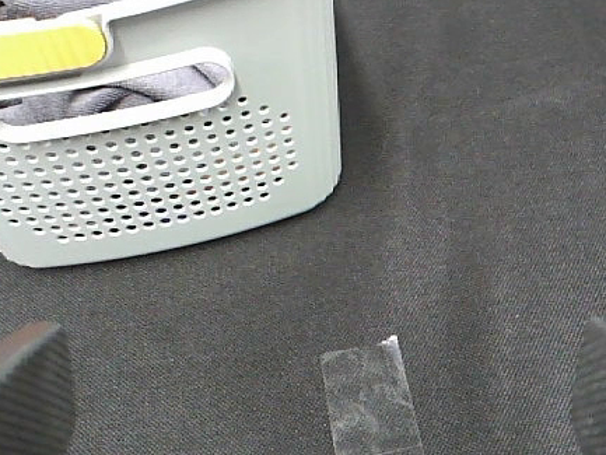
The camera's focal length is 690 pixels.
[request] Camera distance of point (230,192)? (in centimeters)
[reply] 41.6 cm.
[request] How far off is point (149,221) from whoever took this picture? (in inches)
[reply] 16.5 in.
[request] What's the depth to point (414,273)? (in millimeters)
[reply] 423 mm.
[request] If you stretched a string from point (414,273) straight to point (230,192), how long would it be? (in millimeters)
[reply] 123 mm.
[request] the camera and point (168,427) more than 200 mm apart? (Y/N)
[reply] Y.
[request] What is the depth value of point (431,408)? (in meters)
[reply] 0.372 m.
